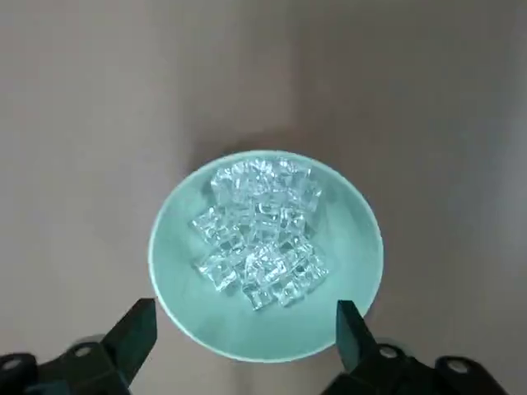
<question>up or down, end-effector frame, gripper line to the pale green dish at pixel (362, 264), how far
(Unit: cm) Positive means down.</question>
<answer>-0.7</answer>
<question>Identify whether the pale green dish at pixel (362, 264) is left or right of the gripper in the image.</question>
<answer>right</answer>
